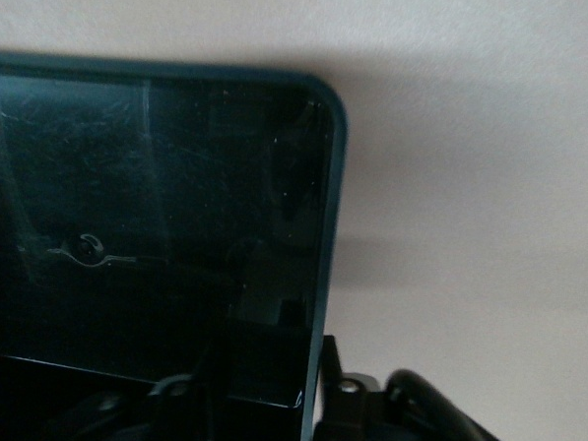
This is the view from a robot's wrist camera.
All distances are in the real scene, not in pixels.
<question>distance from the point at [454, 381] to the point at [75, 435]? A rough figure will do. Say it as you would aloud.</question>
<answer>Twenty-three centimetres</answer>
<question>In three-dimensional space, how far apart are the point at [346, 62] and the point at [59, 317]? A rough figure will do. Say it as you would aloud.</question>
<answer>Twenty-five centimetres</answer>
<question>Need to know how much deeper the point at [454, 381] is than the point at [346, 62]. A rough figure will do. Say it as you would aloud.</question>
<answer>Six centimetres</answer>
